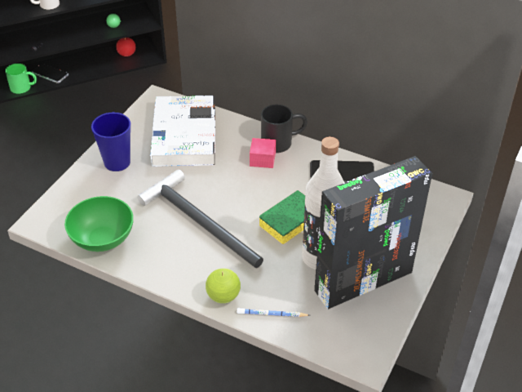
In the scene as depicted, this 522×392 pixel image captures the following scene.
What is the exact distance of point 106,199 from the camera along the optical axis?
5.596 ft

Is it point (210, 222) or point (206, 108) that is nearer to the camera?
point (210, 222)

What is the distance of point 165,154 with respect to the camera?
1818mm

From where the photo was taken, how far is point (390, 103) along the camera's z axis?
6.324 ft

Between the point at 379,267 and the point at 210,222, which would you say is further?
the point at 210,222

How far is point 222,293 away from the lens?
5.038 feet

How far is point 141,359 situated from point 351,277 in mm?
1240

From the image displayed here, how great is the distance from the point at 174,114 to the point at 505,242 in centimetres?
102.0

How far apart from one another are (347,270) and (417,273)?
192 millimetres

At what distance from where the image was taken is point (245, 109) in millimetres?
2167

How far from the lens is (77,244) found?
1.623 metres

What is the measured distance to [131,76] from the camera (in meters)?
3.608

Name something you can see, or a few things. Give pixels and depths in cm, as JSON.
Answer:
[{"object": "bowl", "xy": [99, 223], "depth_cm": 171.3}, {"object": "hammer", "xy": [197, 216], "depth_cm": 170.3}]

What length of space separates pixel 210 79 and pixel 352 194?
864 millimetres

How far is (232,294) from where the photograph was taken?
154.3 cm

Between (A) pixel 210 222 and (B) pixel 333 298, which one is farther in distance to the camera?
(A) pixel 210 222

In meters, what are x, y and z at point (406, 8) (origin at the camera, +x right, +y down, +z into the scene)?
(0.306, -0.393, 1.745)

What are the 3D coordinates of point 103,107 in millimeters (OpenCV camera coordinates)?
(-653, -368, 3458)
